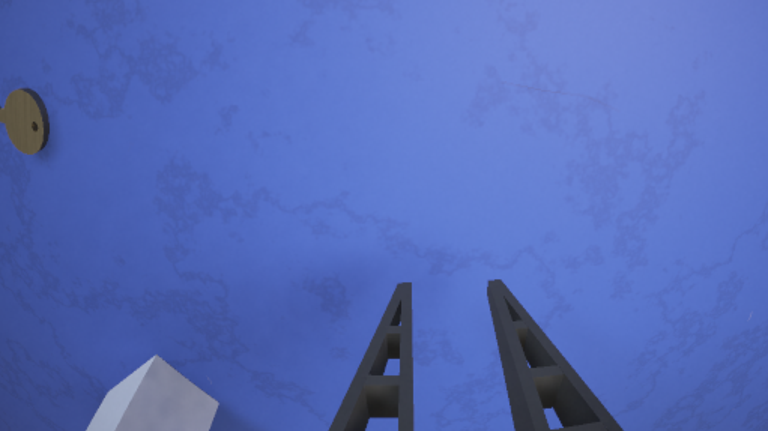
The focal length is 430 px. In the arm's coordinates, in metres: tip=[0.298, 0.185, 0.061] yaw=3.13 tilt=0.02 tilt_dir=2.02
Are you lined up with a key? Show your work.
Key: pixel (21, 119)
Where the gripper would land: (442, 238)
Error right in the picture: about -0.159 m
Error up in the picture: about 0.053 m
Picture right, in the arm's axes = (cos(yaw), sin(yaw)) = (cos(3.13), sin(3.13)) = (-1.000, 0.012)
Picture up, in the arm's axes = (-sin(yaw), cos(yaw)) = (-0.012, -1.000)
Move = error right * picture right + error up * picture up = -0.159 * (-1.000, 0.012) + 0.053 * (-0.012, -1.000) = (0.158, -0.055) m
New position = tip + move = (0.298, 0.185) + (0.158, -0.055) = (0.456, 0.130) m
Distance to move = sqrt(0.158^2 + (-0.055)^2) = 0.167 m
Lined up (within 0.02 m)? 0.167 >= 0.02, so no
